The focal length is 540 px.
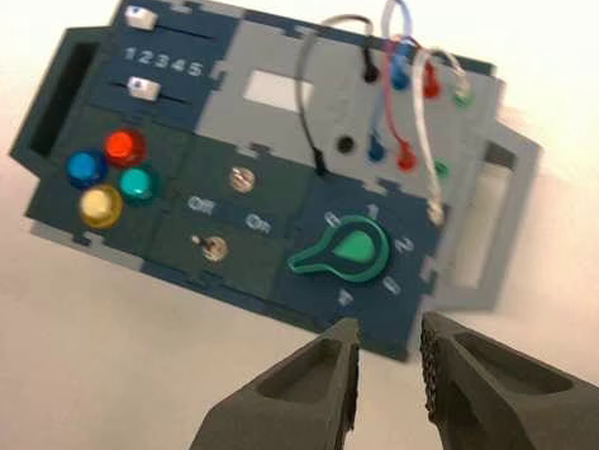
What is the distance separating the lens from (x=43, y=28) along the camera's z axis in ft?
1.940

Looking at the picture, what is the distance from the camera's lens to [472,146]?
14.21 inches

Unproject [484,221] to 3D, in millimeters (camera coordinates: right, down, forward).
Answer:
(131, -3, 370)

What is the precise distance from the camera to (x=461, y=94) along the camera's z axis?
1.207ft

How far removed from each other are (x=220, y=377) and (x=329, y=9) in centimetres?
34.9

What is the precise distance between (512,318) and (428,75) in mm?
199

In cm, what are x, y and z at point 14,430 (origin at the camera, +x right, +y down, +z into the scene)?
(-24.5, 17.9, 49.3)

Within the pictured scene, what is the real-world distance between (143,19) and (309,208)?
205 mm

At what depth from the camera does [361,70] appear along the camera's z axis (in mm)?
396

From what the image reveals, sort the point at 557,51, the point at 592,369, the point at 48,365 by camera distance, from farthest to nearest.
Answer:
1. the point at 48,365
2. the point at 557,51
3. the point at 592,369

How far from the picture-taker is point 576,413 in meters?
0.076

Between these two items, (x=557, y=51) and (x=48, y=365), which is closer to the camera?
(x=557, y=51)

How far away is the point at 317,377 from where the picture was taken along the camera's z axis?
0.095 metres

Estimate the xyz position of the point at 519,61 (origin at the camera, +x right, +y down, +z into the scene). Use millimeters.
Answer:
(193, -144, 455)

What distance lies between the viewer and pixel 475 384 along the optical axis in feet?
0.306

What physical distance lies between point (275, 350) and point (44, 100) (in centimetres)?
27.6

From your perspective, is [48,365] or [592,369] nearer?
[592,369]

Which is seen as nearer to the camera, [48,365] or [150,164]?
[150,164]

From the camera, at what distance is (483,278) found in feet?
1.109

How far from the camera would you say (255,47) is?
1.388 feet

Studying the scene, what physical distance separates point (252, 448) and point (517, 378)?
0.159ft

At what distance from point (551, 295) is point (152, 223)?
311mm

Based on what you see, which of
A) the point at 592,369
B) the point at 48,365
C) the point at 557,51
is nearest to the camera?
the point at 592,369
